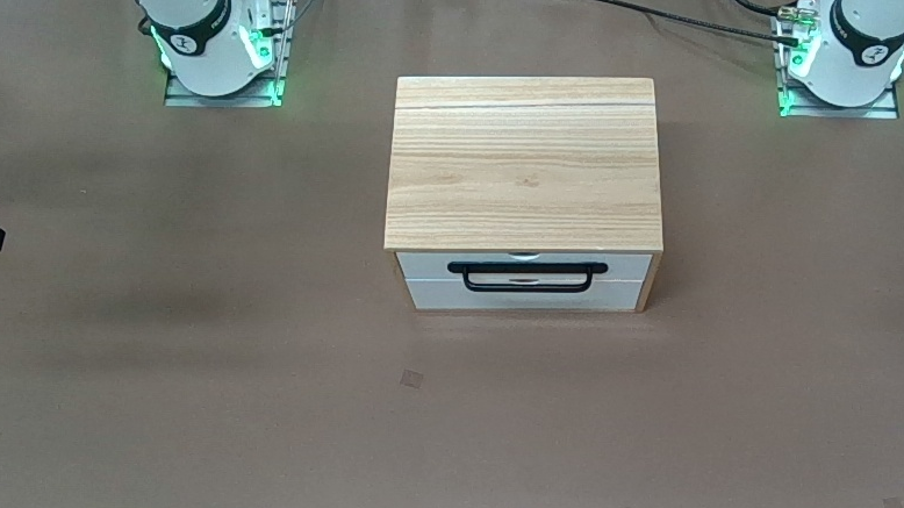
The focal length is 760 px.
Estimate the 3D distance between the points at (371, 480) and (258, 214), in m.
0.470
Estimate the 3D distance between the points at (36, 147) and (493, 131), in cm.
79.7
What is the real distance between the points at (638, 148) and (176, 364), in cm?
73.3
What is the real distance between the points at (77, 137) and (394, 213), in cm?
66.5
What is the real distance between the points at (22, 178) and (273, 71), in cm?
43.7
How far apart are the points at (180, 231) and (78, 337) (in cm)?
21.8
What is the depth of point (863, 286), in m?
1.155
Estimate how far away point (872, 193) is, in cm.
120.6
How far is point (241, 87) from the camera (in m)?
1.275
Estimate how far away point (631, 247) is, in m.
0.944
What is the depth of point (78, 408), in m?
1.100
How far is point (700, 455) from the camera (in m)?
1.073
